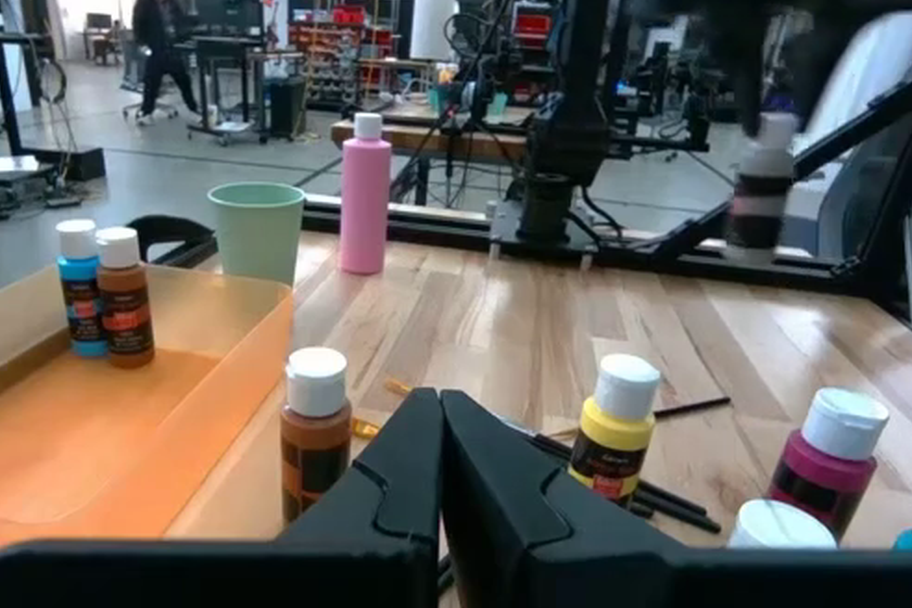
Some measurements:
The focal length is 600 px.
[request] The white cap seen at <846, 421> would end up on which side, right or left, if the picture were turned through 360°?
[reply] Right
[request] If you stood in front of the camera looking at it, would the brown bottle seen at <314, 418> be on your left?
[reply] No
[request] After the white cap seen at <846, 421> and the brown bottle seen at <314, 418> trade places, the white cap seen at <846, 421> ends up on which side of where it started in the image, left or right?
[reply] Left
